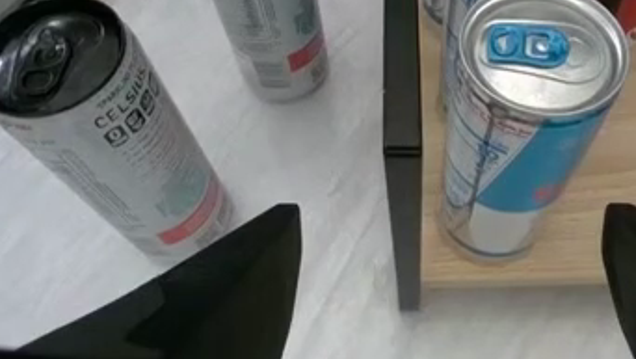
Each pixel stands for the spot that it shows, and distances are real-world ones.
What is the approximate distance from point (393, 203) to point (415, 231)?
1.00 inches

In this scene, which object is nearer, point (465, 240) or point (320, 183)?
point (465, 240)

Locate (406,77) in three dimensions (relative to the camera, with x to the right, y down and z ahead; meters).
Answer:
(0.026, -0.030, 0.174)

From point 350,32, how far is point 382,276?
17.0 centimetres

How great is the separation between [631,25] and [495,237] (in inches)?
5.53

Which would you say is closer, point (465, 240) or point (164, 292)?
point (164, 292)

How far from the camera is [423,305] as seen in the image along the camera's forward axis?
32.3cm

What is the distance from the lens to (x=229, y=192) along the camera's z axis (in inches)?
14.41

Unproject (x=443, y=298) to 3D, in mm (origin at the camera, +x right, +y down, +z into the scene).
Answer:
(68, 63, 322)

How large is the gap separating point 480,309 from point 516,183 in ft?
0.44

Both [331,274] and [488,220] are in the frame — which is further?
[331,274]

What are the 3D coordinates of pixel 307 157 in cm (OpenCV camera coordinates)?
(-0.5, -1.4, 37.0)

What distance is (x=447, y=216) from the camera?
0.27 m

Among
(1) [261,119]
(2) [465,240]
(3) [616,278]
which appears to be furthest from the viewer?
(1) [261,119]

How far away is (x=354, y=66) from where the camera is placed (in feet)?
1.29

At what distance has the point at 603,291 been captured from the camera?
12.26 inches

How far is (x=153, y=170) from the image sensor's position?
0.26 meters

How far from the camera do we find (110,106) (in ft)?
0.73

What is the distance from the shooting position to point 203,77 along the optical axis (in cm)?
40.5

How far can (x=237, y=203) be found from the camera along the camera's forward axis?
1.190ft

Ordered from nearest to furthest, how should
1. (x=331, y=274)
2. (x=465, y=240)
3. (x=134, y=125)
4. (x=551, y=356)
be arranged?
(x=134, y=125)
(x=465, y=240)
(x=551, y=356)
(x=331, y=274)

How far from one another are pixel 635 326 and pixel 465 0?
0.16 meters

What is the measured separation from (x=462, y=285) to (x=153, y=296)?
0.23 meters
